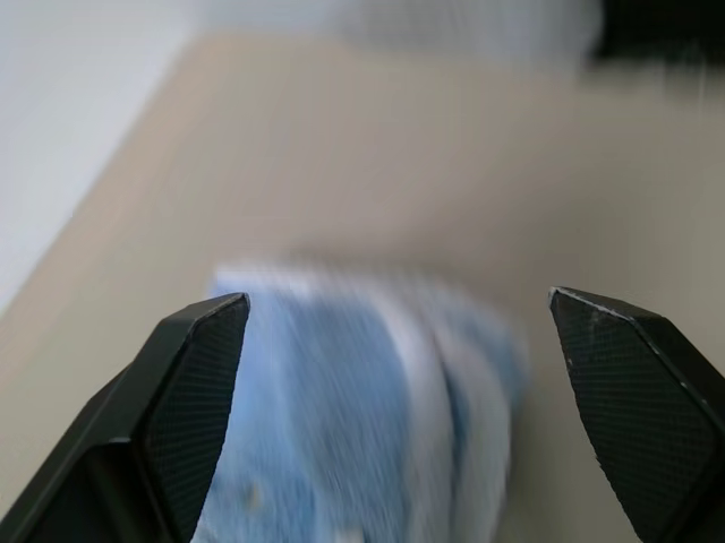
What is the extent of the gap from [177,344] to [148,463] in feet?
0.058

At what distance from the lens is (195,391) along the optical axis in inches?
2.75

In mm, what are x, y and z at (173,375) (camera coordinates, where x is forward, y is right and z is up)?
(64, -26, -15)

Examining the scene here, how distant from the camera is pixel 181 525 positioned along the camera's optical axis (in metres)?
0.065

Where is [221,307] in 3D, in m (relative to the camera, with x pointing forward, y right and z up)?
(0.087, -0.026, -0.007)

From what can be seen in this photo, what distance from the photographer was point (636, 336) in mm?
72

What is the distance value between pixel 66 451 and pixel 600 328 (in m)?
0.086

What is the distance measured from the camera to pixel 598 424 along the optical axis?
8.1 centimetres

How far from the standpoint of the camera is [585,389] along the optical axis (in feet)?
0.284

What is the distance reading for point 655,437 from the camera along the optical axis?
0.219 feet

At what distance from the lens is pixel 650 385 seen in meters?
0.068

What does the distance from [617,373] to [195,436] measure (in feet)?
0.233

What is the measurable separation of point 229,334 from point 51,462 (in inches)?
1.51

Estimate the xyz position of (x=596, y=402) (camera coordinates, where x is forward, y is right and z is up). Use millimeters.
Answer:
(82, 45, -24)

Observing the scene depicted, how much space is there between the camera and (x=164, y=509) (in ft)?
0.199

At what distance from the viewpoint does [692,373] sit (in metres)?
0.063
